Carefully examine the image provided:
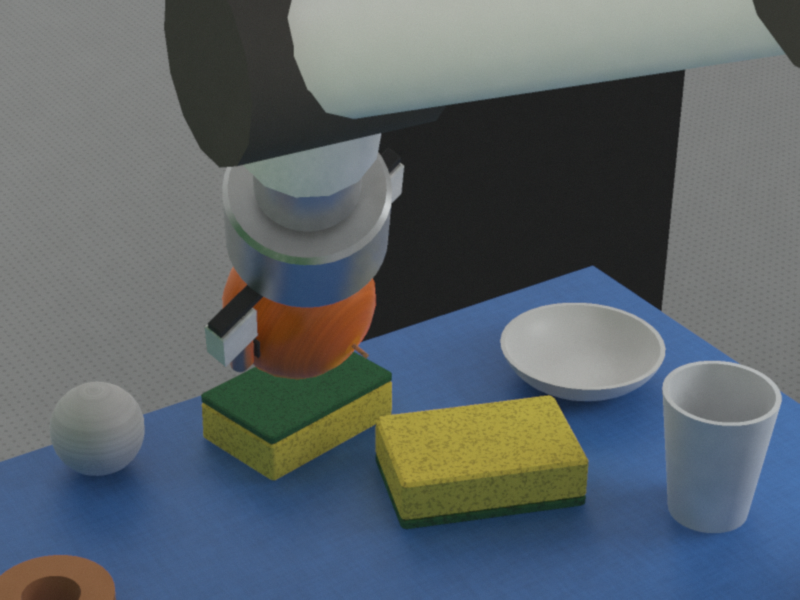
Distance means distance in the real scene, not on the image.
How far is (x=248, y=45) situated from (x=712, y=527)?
1.620 feet

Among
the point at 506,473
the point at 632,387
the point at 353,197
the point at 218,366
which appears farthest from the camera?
the point at 218,366

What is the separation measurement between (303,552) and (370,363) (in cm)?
15.8

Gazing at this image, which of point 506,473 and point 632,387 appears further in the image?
point 632,387

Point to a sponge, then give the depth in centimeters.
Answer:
(480, 462), 106.7 centimeters

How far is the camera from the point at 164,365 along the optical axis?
2.969 meters

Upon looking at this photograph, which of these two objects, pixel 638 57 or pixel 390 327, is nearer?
pixel 638 57

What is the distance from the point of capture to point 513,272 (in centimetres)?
269.9

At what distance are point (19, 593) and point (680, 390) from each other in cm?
39.4

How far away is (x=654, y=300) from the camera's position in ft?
9.531

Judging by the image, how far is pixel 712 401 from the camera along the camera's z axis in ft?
3.542

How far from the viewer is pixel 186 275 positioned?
3225 mm

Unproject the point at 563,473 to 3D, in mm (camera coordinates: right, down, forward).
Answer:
(96, 102, 1070)

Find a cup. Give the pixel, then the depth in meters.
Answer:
(713, 450), 1.027 meters

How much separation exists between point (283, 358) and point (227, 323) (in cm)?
7.2

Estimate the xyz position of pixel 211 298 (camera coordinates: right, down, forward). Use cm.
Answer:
(-32.7, -0.3, 315.7)

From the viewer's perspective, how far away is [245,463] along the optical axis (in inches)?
43.92

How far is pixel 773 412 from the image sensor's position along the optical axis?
102.6cm

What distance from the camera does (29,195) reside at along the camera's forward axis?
137.14 inches
